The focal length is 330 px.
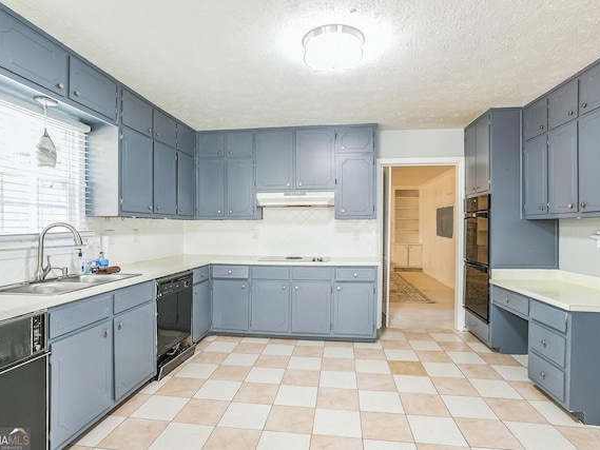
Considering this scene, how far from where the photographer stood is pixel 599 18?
5.94ft

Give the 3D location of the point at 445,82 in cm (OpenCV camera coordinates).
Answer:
(118, -116, 265)

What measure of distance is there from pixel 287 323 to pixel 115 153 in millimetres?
2350

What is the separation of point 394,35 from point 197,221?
330 cm

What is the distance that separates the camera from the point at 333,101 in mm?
3066

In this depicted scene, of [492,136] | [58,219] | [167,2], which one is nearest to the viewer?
[167,2]

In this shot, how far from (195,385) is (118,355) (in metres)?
0.67

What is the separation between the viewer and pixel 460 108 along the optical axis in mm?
3238

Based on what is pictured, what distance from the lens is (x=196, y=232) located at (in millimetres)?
4416

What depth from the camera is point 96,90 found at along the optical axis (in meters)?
2.42

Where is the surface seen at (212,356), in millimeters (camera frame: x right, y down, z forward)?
(-852, 1282, 3179)

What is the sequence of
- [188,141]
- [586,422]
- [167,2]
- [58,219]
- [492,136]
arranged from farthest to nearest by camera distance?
1. [188,141]
2. [492,136]
3. [58,219]
4. [586,422]
5. [167,2]

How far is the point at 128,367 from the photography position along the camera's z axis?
92.0 inches

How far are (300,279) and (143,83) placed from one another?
2.35 meters

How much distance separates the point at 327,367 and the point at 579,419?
178cm

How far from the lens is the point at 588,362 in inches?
82.9

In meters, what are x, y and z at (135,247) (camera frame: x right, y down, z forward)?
(-1.72, 0.23, 3.42)

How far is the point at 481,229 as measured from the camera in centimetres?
341

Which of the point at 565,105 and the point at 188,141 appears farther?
the point at 188,141

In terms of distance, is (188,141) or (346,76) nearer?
(346,76)

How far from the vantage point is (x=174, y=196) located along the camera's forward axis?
142 inches

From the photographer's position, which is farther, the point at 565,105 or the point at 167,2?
the point at 565,105

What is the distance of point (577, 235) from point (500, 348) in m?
1.26
